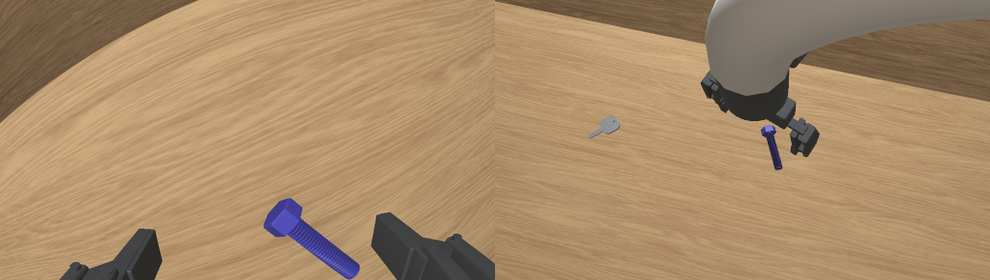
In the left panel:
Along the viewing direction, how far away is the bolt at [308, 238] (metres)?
roughly 0.125 m
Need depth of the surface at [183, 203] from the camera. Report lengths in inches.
roughly 5.5 in
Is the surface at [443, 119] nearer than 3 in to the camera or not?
no
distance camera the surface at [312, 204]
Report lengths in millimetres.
roughly 140 mm
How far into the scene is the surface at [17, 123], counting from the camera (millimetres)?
roughly 135 mm
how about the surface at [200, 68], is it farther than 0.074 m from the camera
yes
